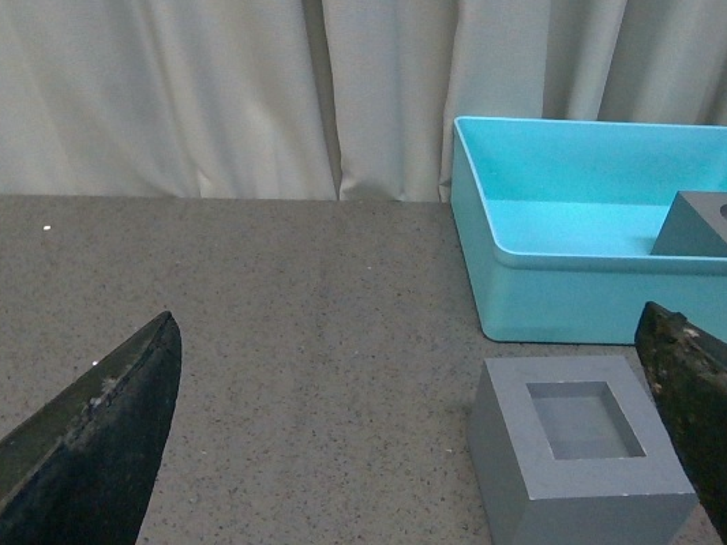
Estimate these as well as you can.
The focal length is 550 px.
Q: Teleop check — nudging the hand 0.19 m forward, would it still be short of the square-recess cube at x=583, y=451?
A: no
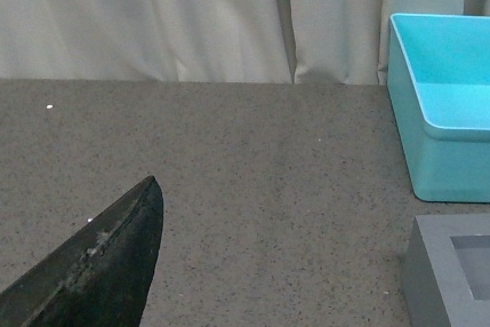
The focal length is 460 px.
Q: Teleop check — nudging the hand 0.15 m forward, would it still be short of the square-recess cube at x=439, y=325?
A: no
